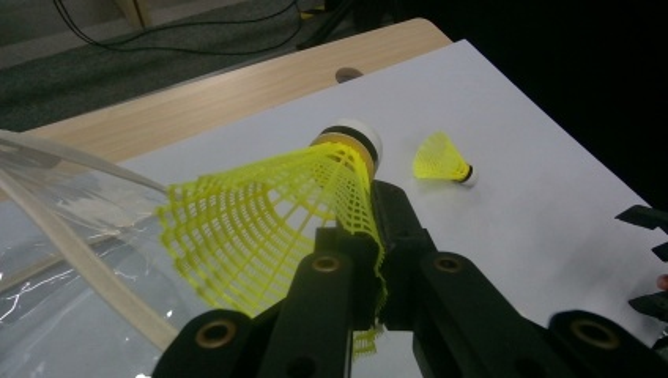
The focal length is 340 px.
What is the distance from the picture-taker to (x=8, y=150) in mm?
196

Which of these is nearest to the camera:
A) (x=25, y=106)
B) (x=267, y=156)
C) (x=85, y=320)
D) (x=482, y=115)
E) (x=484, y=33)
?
(x=85, y=320)

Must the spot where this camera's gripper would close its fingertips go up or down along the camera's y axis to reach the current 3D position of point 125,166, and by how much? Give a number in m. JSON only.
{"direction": "up", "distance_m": 0.033}

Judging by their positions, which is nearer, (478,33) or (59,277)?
(59,277)

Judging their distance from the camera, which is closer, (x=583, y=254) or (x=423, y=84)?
(x=583, y=254)

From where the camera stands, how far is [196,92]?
1.557 ft

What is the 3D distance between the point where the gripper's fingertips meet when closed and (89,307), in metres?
0.32

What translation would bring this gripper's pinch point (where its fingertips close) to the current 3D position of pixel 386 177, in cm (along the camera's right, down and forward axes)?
(5.8, -2.3, 32.8)

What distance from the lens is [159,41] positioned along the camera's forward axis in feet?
4.58

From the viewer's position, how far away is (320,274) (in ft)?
0.23

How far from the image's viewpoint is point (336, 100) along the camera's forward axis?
1.610 feet

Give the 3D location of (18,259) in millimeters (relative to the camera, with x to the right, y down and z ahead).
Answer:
(-294, 65, 315)

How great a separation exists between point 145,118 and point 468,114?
46.1 centimetres

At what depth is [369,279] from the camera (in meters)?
0.08

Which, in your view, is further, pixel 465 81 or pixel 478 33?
pixel 478 33

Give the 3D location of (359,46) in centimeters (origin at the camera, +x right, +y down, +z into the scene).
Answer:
(4.4, -24.8, 59.3)

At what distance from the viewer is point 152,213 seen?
35.6cm

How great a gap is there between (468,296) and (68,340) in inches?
14.19

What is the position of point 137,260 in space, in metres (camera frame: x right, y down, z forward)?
(-0.192, 0.070, 0.332)

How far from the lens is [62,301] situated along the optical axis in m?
0.30

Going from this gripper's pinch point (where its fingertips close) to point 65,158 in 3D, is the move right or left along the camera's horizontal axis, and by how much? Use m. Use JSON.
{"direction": "left", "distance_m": 0.189}

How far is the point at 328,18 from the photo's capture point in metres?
1.65

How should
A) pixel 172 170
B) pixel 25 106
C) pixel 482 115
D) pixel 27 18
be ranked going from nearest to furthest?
pixel 172 170, pixel 482 115, pixel 25 106, pixel 27 18

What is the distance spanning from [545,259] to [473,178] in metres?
0.13

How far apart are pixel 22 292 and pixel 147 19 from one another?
4.734 feet

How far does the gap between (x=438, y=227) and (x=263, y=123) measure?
0.26 m

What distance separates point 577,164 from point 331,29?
50.32 inches
